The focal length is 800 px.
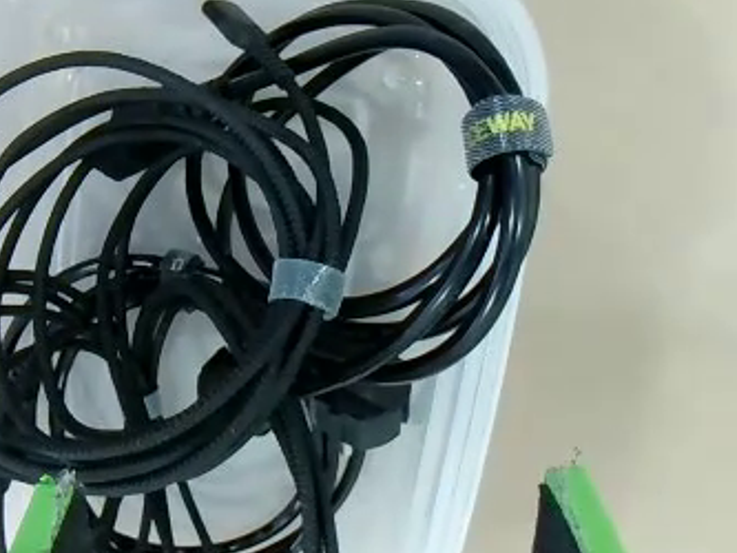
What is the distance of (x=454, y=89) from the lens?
290 millimetres

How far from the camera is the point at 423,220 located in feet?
1.007

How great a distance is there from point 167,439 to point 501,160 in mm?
99

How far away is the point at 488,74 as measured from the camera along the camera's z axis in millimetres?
177

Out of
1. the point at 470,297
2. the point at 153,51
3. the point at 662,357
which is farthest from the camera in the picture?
the point at 662,357

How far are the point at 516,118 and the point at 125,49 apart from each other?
0.182 m

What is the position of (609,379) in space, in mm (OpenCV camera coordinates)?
(102, 43, 328)

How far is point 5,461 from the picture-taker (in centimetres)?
18.6

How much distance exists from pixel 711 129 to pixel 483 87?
0.527 feet

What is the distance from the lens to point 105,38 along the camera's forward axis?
0.934 ft

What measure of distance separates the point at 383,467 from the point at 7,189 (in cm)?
19.6

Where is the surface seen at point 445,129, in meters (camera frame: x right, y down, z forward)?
(0.029, -0.055, 0.297)

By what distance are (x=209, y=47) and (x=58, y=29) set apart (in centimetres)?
6.1

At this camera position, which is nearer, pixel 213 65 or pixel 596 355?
pixel 213 65

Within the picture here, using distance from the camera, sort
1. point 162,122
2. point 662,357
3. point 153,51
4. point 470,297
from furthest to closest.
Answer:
1. point 662,357
2. point 153,51
3. point 162,122
4. point 470,297

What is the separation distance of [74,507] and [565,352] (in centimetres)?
24.1

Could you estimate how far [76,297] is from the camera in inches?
11.53

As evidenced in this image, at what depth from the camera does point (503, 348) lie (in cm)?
20.6

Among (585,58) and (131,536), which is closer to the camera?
(585,58)

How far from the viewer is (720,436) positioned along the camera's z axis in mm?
334

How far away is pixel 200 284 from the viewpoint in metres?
0.277

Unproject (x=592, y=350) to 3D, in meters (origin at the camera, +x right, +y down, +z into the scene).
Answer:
(0.093, 0.031, 0.325)

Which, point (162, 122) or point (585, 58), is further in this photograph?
point (585, 58)
